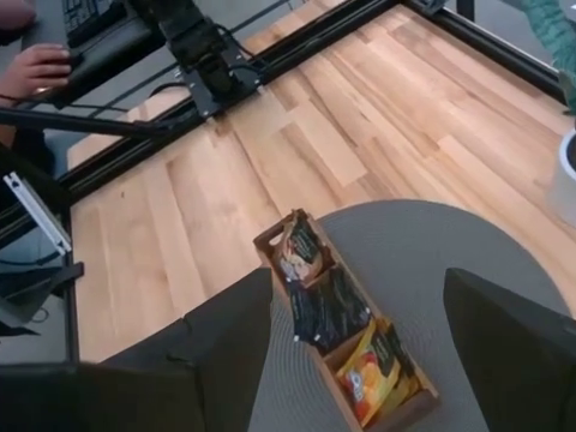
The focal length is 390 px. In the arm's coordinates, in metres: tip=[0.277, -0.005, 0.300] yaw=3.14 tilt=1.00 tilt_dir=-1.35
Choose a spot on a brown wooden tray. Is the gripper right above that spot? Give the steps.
Brown wooden tray: pixel (420, 403)
Going straight down, the gripper lands at: (448, 422)
Gap right in the image ≈ -0.016 m
Gap up in the image ≈ 0.008 m
Image right, in the arm's axes = (cos(yaw), sin(yaw)) = (cos(3.14), sin(3.14)) = (-1.000, 0.002)
Image up, in the arm's axes = (-sin(yaw), cos(yaw)) = (-0.002, -1.000)
Move = gap right × image right + gap up × image up = -0.016 × (-1.000, 0.002) + 0.008 × (-0.002, -1.000) = (0.016, -0.008) m
New position = tip + move = (0.277, -0.005) + (0.016, -0.008) = (0.293, -0.013) m
Distance to move = √(0.016² + (-0.008)²) = 0.018 m
Lined up (within 0.02 m)? 0.018 < 0.02, so yes
